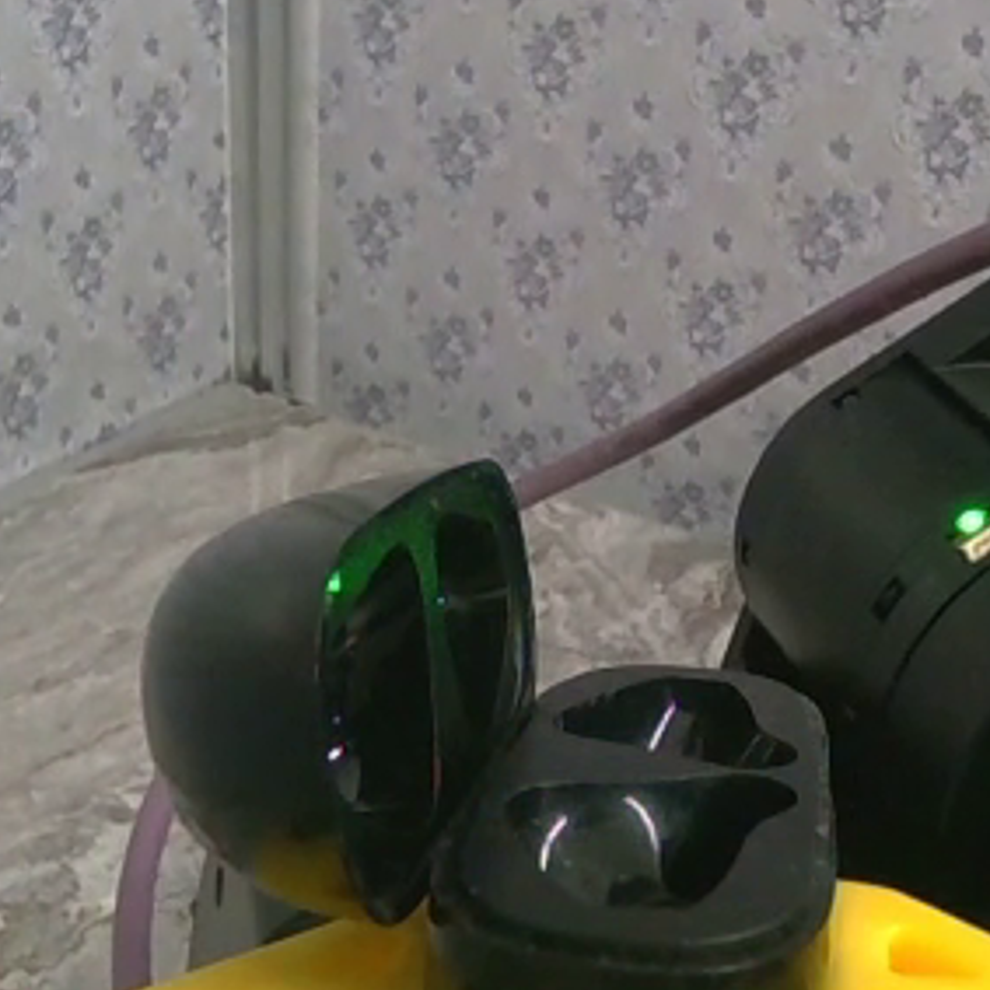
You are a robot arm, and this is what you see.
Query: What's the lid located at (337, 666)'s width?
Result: 2.3 centimetres
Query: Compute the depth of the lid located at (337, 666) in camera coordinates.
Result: 6.8 centimetres
